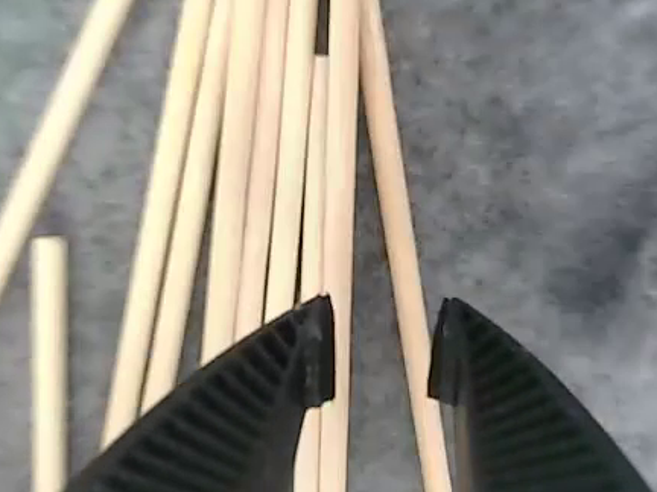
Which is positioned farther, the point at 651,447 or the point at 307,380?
the point at 651,447

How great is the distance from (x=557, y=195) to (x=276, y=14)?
0.223 ft

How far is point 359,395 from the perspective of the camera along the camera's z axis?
15.1 centimetres

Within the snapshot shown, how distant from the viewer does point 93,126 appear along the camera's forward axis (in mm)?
143

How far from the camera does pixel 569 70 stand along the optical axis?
0.446 ft

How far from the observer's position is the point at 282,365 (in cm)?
11.3

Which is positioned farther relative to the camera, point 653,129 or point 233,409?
point 653,129

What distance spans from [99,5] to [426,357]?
96mm

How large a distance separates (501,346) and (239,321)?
0.06 meters

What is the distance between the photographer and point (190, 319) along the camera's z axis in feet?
0.48

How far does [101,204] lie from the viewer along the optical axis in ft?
0.48

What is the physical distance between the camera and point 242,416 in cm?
10.0

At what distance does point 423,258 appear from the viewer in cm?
14.4

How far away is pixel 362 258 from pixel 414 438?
4.2cm

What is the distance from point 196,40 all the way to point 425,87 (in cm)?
4.6

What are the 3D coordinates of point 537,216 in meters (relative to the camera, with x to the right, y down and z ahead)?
(0.044, -0.006, 0.141)

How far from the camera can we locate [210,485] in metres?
0.09

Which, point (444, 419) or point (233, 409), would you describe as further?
point (444, 419)

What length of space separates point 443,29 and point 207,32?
0.05 meters

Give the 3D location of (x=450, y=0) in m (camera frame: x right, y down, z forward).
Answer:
(0.025, -0.050, 0.135)

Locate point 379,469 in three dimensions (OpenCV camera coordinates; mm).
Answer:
(11, 49, 154)
